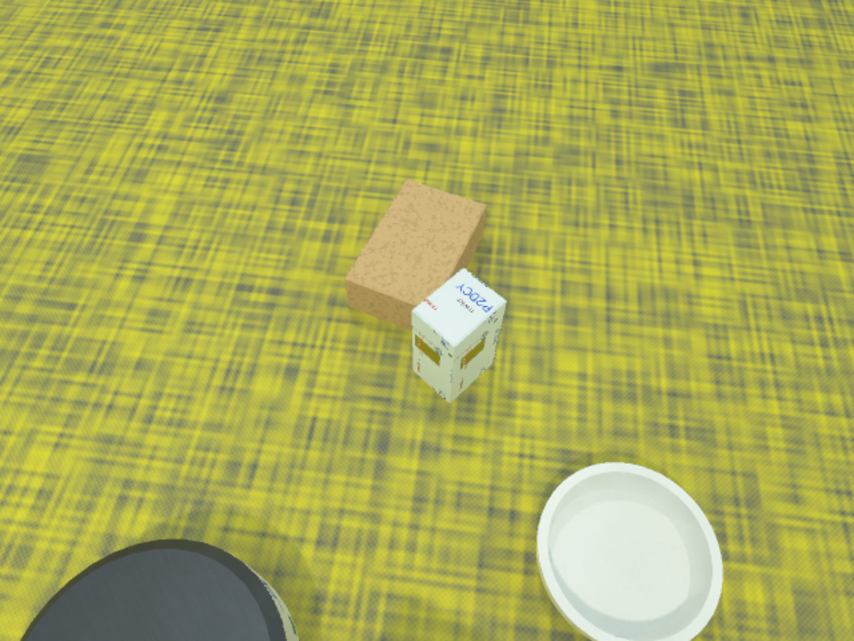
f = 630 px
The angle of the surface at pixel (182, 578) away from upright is 90°.
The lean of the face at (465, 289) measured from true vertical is 90°.
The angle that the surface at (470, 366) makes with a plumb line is 0°.
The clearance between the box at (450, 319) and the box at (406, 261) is 0.006m.
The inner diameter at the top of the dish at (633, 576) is 0.056m.
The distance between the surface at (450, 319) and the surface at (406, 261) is 0.056m.
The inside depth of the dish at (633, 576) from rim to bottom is 0.014m.
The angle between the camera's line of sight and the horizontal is 58°.
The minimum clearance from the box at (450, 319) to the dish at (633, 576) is 0.056m.
